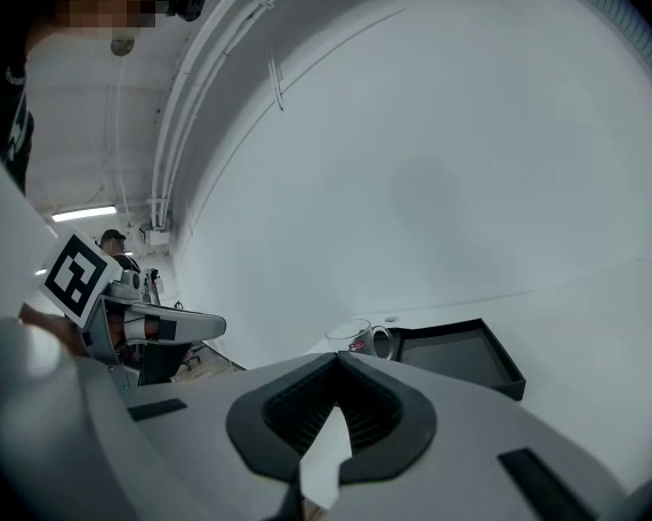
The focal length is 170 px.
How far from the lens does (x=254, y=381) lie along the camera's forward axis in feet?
0.205

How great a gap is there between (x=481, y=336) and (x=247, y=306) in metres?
1.501

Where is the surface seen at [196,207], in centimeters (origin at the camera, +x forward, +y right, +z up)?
(195.6, -169.6, 70.1)

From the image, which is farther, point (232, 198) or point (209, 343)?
point (209, 343)

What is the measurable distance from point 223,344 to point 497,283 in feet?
9.378

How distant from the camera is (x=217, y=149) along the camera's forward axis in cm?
143.0

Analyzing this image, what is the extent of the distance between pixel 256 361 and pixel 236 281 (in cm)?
81.7

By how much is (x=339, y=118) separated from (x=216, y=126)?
5.624 feet

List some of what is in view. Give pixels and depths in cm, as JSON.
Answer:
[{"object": "cup", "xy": [354, 337], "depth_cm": 25.6}]

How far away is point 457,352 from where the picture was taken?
0.264 meters

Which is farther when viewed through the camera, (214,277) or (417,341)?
(214,277)

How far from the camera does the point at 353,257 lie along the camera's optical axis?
70.3 cm

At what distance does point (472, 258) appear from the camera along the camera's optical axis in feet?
1.438

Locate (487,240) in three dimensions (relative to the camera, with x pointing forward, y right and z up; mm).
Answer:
(402, 487, 65)

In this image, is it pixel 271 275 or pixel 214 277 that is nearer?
pixel 271 275

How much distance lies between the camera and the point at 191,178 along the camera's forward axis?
2.068 meters

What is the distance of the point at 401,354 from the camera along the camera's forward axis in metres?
0.322

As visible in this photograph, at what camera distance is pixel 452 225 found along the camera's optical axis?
0.464 metres
